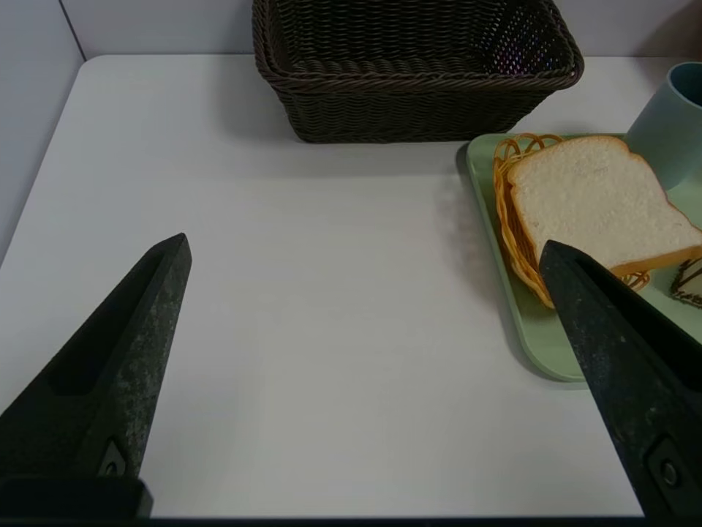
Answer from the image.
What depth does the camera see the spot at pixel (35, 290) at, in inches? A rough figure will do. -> About 15 in
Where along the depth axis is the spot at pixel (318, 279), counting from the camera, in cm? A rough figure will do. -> About 40 cm
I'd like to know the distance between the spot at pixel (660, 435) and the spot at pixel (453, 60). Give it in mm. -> About 566 mm
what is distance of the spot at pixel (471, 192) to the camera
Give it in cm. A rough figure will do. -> About 47 cm
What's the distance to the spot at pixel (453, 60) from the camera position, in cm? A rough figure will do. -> About 57 cm
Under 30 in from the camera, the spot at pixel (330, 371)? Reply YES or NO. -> YES
